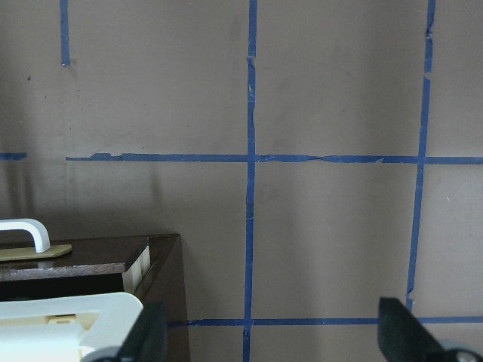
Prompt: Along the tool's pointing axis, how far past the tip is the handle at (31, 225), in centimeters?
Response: about 20.1 cm

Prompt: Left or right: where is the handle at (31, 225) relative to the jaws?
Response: left

